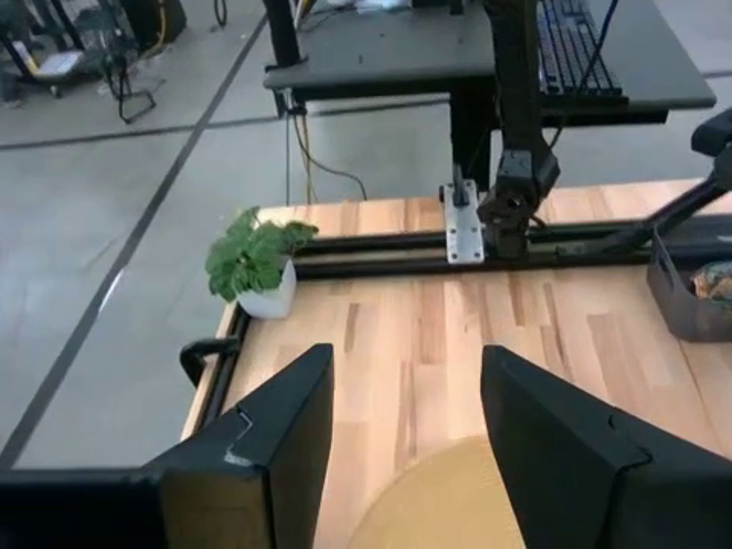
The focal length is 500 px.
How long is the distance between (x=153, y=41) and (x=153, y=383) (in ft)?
10.706

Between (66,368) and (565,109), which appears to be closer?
(565,109)

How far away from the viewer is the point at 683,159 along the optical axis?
201.9 centimetres

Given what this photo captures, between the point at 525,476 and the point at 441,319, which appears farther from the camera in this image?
the point at 441,319

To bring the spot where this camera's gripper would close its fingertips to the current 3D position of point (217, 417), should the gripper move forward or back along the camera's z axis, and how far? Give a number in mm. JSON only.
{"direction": "forward", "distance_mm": 476}

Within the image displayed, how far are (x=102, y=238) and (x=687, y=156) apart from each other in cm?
261.7

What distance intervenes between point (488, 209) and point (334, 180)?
1800 mm

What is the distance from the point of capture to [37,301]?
208.2 cm

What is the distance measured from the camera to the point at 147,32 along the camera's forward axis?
150.59 inches

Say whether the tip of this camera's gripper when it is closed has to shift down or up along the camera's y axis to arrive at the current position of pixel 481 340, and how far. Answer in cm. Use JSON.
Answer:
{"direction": "down", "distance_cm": 6.3}

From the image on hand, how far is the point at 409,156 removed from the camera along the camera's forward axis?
2415 millimetres

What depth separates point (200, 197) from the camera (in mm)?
2455

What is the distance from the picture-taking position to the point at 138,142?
2971mm

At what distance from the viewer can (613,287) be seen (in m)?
0.644

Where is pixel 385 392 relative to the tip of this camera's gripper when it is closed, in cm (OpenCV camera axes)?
(1.3, 12.0, 47.5)

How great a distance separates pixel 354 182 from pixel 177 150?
1186 millimetres

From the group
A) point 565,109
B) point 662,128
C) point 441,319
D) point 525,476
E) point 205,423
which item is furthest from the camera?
point 662,128

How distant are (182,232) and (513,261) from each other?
191.2cm

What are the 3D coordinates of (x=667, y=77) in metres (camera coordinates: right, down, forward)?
(0.529, -0.347, 0.866)

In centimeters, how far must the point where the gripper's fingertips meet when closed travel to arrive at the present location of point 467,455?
45.0

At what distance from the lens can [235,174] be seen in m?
2.556

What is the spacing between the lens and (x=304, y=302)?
2.310 ft

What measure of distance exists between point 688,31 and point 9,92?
462.3 cm

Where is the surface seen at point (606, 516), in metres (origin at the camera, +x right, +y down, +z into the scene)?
(0.030, 0.030, 0.061)

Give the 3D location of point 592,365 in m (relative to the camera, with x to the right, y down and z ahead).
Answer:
(0.262, 0.105, 0.570)

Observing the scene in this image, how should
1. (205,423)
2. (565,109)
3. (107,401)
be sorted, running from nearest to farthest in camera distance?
(205,423)
(565,109)
(107,401)

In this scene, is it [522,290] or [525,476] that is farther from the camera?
[522,290]
